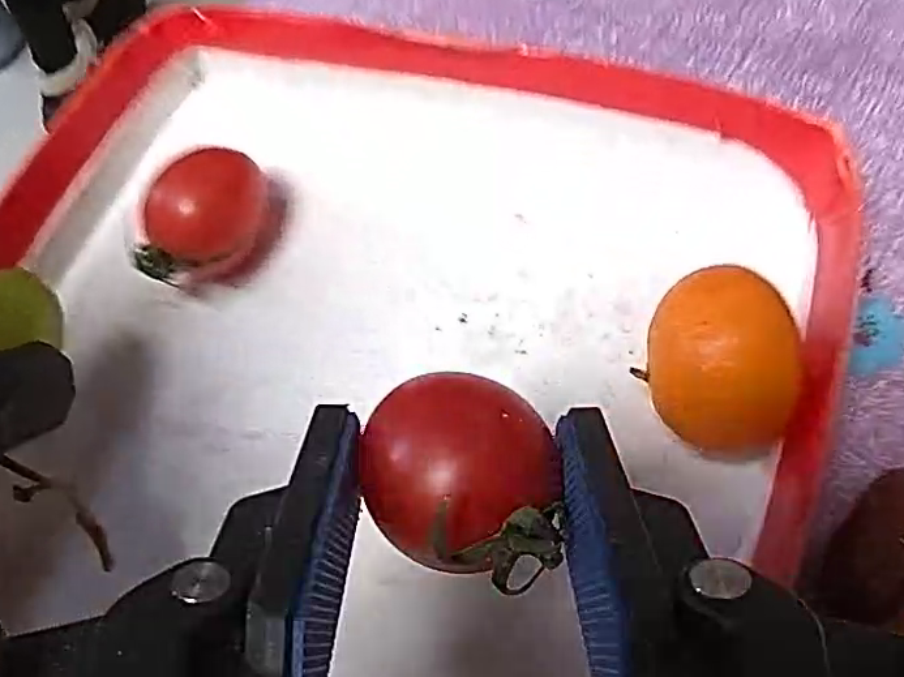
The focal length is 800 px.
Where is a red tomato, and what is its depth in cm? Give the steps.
Location: (208, 206)
Endpoints: (170, 260), (247, 156)
Size in the image = √((247 - 170)² + (260 - 156)²) = 129 px
Actual size ≈ 3.2 cm
Depth = focal length · actual size / size in the image = 800 · 3.2 / 129 = 19.8 cm
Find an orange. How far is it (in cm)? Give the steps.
Location: (727, 355)
Endpoints: (694, 453), (754, 272)
Size in the image = √((754 - 694)² + (453 - 272)²) = 191 px
Actual size ≈ 3.6 cm
Depth = focal length · actual size / size in the image = 800 · 3.6 / 191 = 15.1 cm
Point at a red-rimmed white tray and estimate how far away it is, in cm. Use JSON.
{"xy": [508, 72], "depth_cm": 20.1}
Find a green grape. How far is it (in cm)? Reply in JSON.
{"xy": [7, 312], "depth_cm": 15.2}
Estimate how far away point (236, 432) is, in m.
0.176
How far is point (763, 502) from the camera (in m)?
0.145
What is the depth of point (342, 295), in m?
0.194
